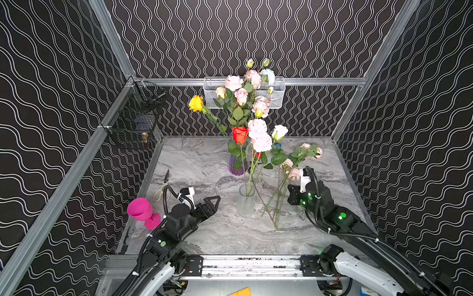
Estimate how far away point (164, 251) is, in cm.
54.9
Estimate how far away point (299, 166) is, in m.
1.076
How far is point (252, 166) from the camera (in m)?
0.732
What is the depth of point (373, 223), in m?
0.917
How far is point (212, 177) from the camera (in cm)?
103.1
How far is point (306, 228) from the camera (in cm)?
86.1
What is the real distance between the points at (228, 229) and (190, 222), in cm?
26.7
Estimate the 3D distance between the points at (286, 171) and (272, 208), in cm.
22.9
